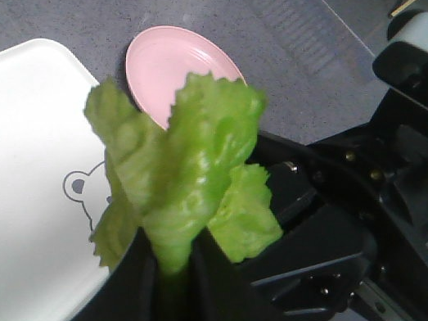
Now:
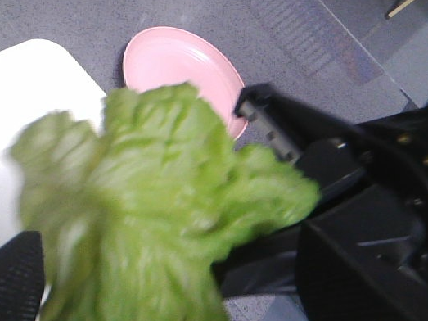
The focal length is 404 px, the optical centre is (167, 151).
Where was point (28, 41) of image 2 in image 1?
[31, 40]
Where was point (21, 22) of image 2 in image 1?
[24, 21]
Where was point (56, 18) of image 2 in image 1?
[59, 17]
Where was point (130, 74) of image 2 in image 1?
[132, 74]
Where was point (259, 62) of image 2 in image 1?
[262, 61]
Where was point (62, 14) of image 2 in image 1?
[65, 13]
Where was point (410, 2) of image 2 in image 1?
[413, 1]
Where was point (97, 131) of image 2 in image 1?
moved
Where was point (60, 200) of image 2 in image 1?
moved
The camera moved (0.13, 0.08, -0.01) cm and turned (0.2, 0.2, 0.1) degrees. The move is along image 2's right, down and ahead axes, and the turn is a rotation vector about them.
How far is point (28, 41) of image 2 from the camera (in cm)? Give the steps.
Same point in image 1: (31, 40)
Lens distortion: small
Without the rotation = (31, 40) rotated by (-0.2, -0.2, -0.1) degrees = (29, 42)
Shift in x = 29 - 28 = 1 px, too small to triangulate
Depth ≈ 48.3 cm
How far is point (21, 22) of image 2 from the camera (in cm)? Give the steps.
Same point in image 1: (24, 21)
Lens distortion: small
Without the rotation = (24, 21) rotated by (-0.2, -0.2, -0.1) degrees = (22, 23)
Shift in x = 22 - 21 = 1 px, too small to triangulate
Depth ≈ 50.5 cm
